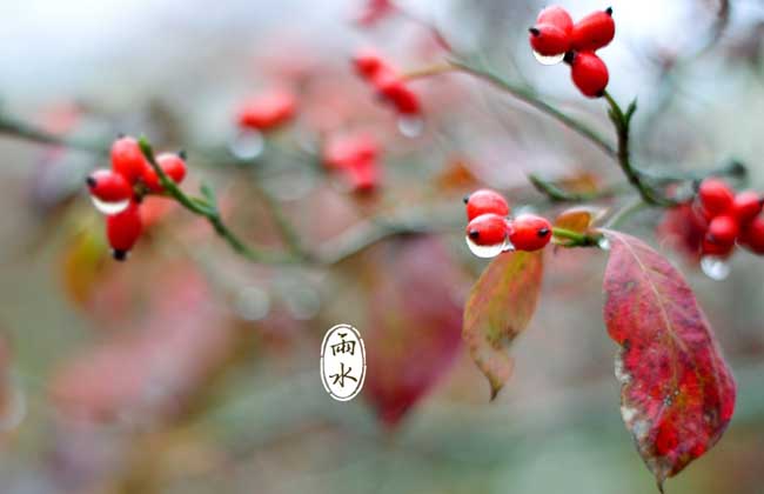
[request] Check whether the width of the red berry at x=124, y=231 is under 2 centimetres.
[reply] yes
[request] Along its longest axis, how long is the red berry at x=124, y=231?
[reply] 1.4 centimetres
